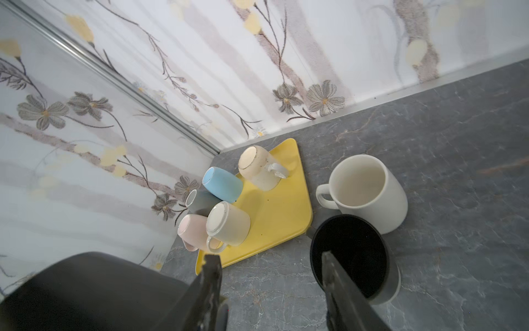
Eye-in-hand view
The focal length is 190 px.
Input: Say the white mug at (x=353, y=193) is blown rightward. Does it drift toward the middle or the edge of the image? Format: JSON
Output: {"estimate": "the edge"}
Input: Annotating this image, I draw a line starting at the gripper and ending at the white mug. Does it head left or right? Format: JSON
Output: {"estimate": "right"}
